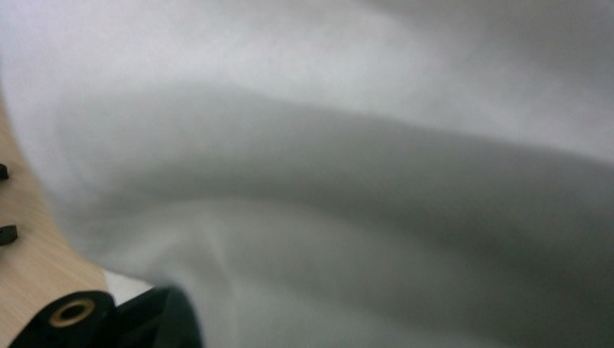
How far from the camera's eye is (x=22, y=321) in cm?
29.9

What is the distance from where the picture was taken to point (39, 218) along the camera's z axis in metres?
0.343

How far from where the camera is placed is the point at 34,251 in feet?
1.073
